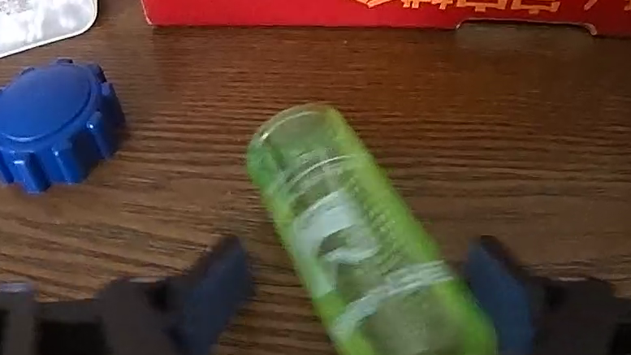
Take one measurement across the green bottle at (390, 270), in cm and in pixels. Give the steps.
Actual size ≈ 3.2 cm
Edge pixels: (321, 318), (433, 242)
Size in pixels = √((433 − 321)² + (318 − 242)²) = 135 px
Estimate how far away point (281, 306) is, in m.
0.158
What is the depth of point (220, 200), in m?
0.184
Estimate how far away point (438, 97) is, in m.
0.219
